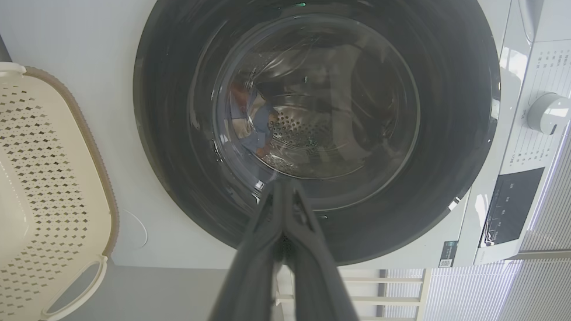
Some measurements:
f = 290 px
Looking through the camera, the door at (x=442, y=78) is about 32.7 cm away.
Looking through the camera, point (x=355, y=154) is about 44.7 cm away.
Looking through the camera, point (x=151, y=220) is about 53.3 cm away.
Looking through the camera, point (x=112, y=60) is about 38.8 cm away.
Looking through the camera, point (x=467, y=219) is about 45.4 cm away.
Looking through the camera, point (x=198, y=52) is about 34.3 cm away.
